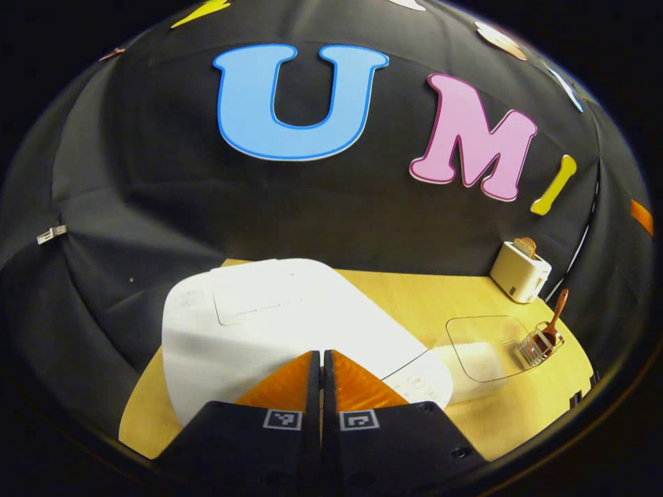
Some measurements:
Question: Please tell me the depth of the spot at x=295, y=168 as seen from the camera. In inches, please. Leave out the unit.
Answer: 16.6

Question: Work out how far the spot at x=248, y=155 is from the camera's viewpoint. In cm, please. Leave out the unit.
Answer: 39.1

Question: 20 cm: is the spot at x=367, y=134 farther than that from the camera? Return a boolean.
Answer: true

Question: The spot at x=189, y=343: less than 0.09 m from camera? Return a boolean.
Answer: false

